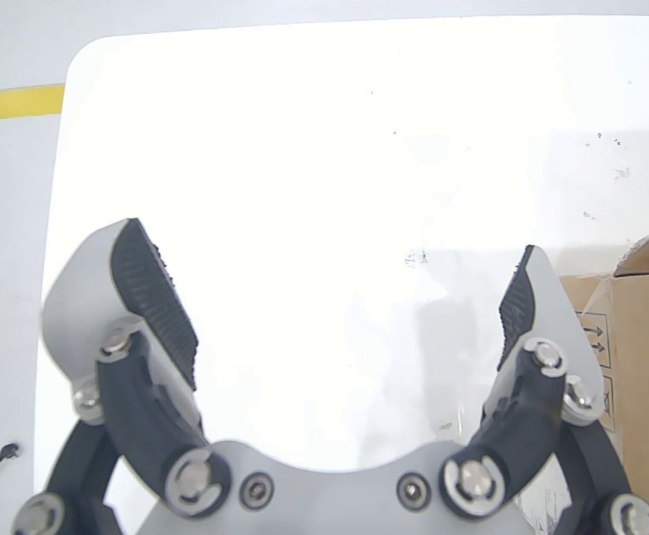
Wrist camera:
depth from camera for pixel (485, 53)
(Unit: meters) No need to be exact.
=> Pixel (485, 53) sits about 0.41 m away.
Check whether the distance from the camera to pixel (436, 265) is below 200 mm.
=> no
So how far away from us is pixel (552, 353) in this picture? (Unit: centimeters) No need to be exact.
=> The depth is 9 cm.
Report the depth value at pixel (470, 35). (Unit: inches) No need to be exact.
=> Around 16 in.
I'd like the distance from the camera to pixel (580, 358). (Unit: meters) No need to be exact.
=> The depth is 0.09 m.
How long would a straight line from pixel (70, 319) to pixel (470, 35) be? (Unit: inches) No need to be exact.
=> My estimate is 19 in.
